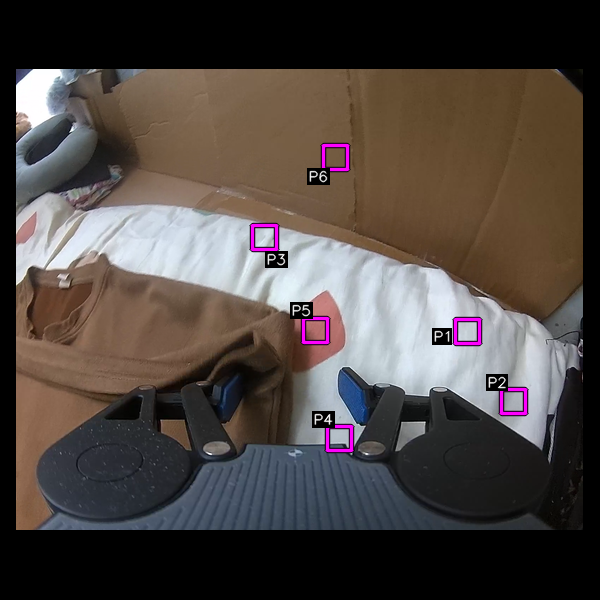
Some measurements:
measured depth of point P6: 8.4 inches.
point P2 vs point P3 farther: Point P3.
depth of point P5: 7.4 inches.
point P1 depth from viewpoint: 6.4 inches.
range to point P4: 5.7 inches.
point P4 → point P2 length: 5.2 inches.
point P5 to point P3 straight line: 4.6 inches.
